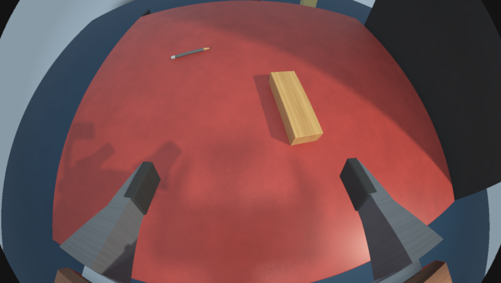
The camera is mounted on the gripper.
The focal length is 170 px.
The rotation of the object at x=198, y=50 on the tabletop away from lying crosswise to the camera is 18°.
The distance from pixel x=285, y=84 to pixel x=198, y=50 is 0.20 m.
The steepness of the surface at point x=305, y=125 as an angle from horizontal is 0°.
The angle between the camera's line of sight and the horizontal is 65°.
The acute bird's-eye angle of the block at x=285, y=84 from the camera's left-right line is 79°.
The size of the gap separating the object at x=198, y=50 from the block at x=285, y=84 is 0.15 m.
